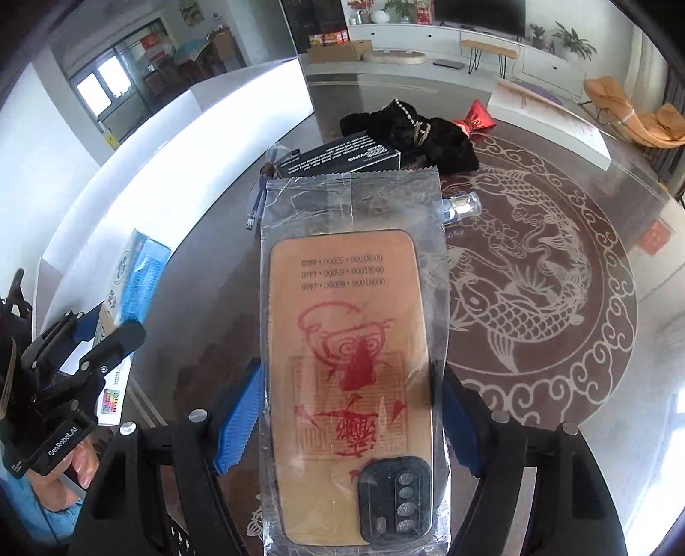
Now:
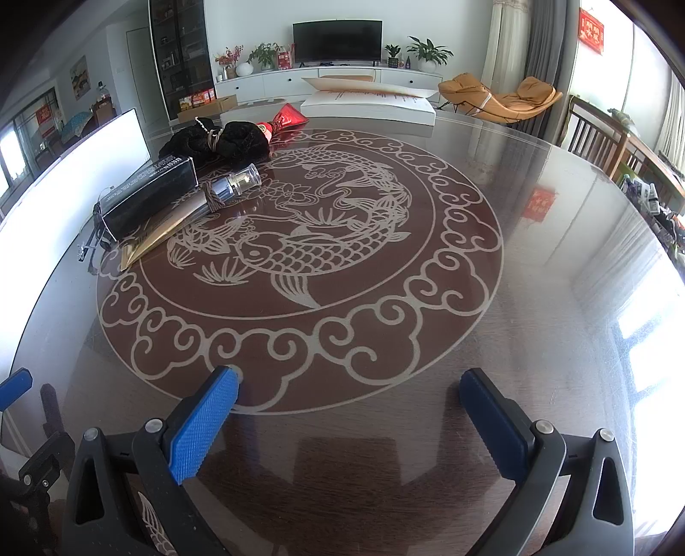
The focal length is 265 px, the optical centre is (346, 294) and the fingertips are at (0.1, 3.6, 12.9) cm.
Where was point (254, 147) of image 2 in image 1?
[463, 159]
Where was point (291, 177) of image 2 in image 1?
[498, 210]
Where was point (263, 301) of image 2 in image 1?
[479, 355]
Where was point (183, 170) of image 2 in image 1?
[390, 164]
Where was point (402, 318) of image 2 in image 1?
[562, 396]
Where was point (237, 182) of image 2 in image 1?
[459, 208]
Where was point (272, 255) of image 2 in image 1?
[489, 309]
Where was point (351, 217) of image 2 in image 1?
[549, 286]
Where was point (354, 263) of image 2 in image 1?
[546, 338]
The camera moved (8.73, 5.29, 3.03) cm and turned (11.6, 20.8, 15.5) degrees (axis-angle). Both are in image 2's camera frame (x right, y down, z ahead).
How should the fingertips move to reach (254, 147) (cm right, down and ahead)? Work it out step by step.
In image 1: (463, 159)
Lens distortion: too large to triangulate
Depth by eye ≈ 22.1 cm
Right of the camera ≈ -9.2 cm
Down from the camera ≈ -14.5 cm
From the fingertips = (right, down, depth) − fingertips = (-9.2, -14.5, 22.1) − (0.1, 3.6, 12.9) = (-9.3, -18.1, 9.2) cm
Between the fingers? no
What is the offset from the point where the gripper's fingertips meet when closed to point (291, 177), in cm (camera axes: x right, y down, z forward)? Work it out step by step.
In image 1: (498, 210)
Lens distortion: too large to triangulate
Depth by eye ≈ 21.9 cm
Right of the camera ≈ -5.0 cm
Down from the camera ≈ -10.5 cm
From the fingertips = (right, down, depth) − fingertips = (-5.0, -10.5, 21.9) − (0.1, 3.6, 12.9) = (-5.1, -14.1, 9.0) cm
Between the fingers? no
